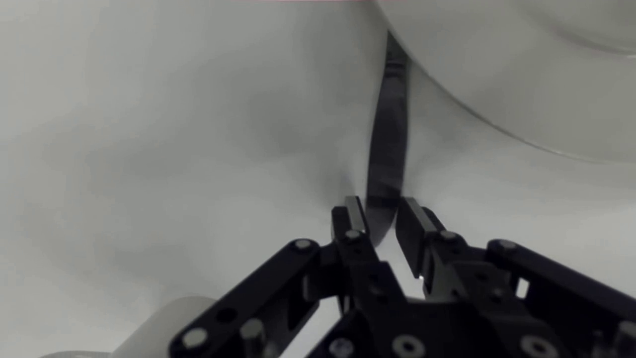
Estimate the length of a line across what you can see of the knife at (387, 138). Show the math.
Physical size ≈ 1.6 cm
Opposite edges: (371, 137), (406, 141)
Size in the image = √((406 - 371)² + (141 - 137)²) = 35 px
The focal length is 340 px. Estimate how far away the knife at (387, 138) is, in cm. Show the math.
Distance = focal length × physical size / size in the image = 340 × 1.6 / 35 = 15.5 cm
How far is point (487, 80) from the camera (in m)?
0.127
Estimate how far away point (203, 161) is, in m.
0.169
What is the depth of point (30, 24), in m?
0.156
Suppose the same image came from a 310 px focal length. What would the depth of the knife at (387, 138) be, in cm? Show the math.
Distance = focal length × physical size / size in the image = 310 × 1.6 / 35 = 14.2 cm
